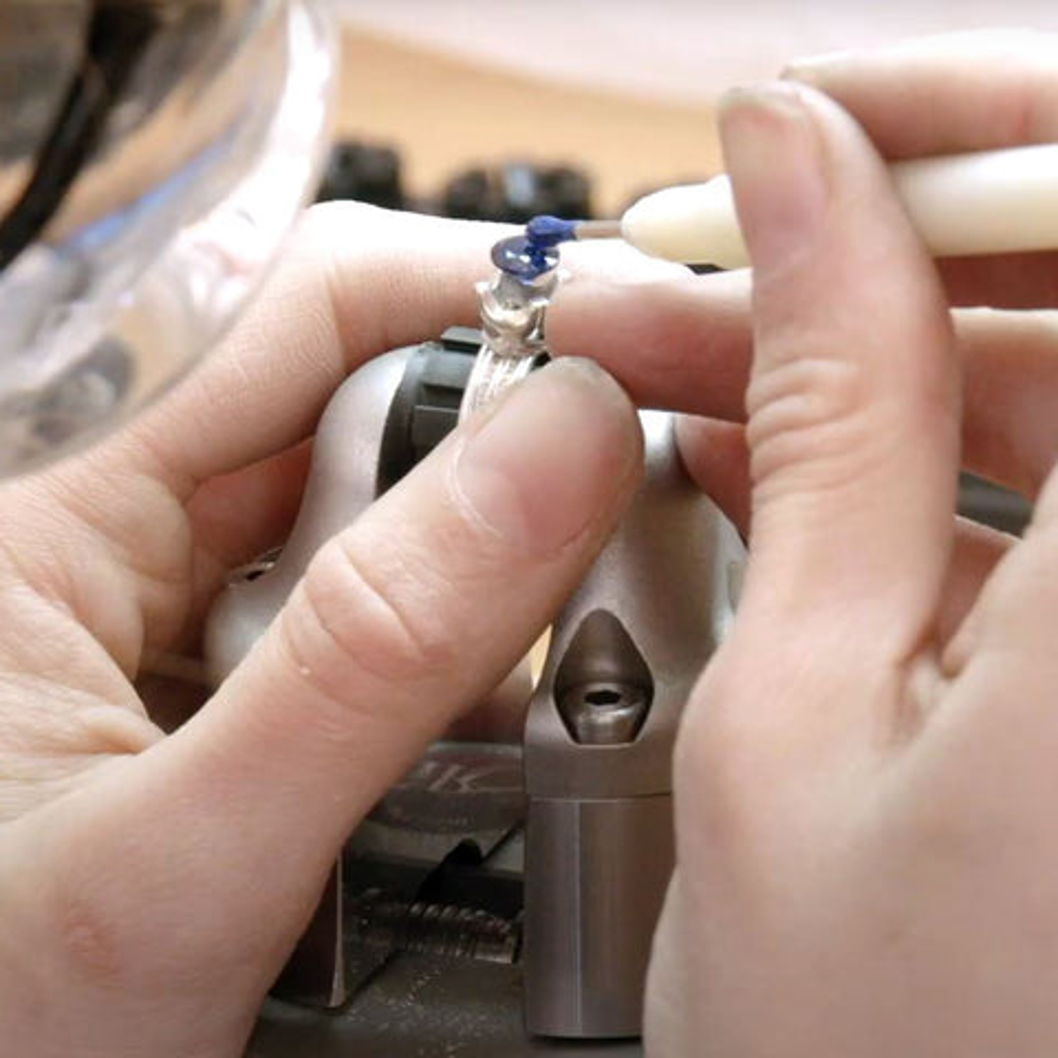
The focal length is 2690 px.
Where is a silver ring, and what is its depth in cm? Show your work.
Location: (508, 336)
Opposite edges: (461, 422), (549, 270)
Apparent span = √((549 - 461)² + (422 - 270)²) = 176 px
Physical span ≈ 2.0 cm
Depth = focal length × physical span / apparent span = 2690 × 2.0 / 176 = 30.6 cm
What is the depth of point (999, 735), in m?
0.235
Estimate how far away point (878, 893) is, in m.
0.240
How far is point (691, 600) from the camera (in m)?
0.302
